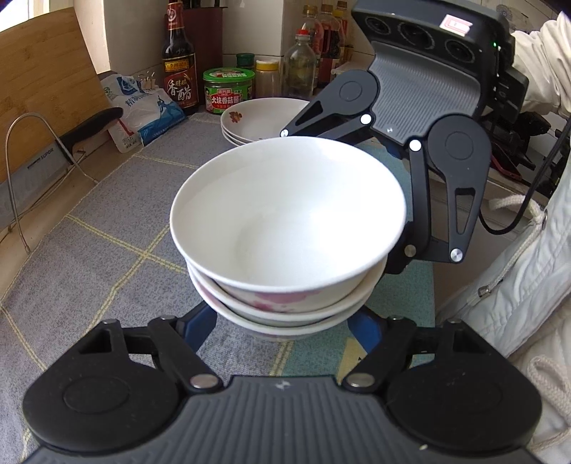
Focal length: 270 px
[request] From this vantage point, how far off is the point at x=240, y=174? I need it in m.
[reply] ~0.152 metres
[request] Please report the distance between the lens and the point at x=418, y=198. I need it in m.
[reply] ~0.136 metres
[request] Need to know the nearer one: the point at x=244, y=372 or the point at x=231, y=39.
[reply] the point at x=244, y=372
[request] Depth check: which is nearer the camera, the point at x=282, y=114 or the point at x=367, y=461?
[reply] the point at x=367, y=461
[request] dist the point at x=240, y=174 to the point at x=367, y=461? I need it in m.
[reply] ~0.148 metres
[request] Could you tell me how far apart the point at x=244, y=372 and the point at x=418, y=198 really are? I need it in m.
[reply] ~0.161 metres
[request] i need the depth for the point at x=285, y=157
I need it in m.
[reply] ~0.155 metres
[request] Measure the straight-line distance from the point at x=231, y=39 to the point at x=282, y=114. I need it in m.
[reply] ~0.287 metres
